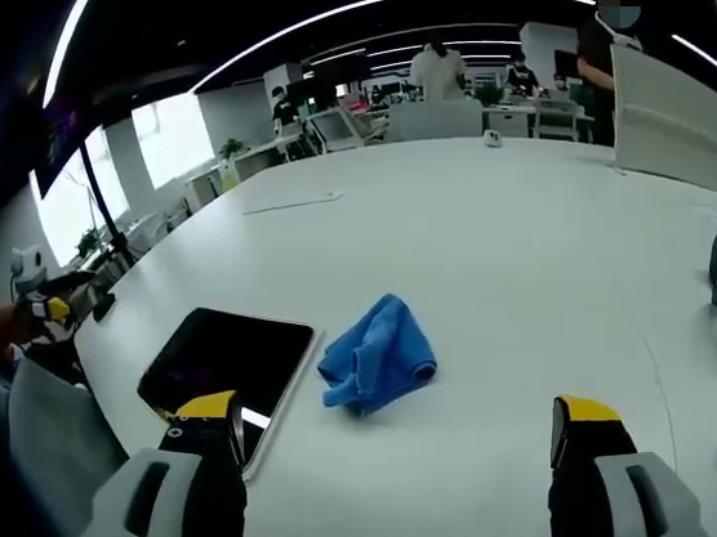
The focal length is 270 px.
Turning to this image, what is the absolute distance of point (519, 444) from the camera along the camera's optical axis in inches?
4.72

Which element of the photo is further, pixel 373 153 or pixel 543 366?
pixel 373 153

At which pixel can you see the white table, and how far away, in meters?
(524, 286), 0.230 meters

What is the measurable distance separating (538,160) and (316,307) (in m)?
0.658

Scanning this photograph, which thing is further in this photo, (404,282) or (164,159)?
(164,159)

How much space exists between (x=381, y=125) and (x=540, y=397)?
99.94 inches

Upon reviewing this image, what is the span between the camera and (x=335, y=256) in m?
0.361

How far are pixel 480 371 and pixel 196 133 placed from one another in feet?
18.669

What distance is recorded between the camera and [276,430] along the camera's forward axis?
17.3 centimetres

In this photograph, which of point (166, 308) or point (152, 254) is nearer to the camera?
point (166, 308)

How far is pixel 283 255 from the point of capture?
40.5 cm

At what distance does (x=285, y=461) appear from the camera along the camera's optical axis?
0.150 m

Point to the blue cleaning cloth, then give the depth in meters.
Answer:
(378, 356), 0.174 meters

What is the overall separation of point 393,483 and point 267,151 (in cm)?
458.3

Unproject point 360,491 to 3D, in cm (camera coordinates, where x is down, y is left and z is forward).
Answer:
(13.6, 0.3, 12.5)

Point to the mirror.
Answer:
(227,365)

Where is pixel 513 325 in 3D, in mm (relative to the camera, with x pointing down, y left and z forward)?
(47, -130, 198)

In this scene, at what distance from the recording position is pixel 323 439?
16.1 cm

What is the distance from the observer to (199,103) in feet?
12.692

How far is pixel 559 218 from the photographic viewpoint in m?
0.313
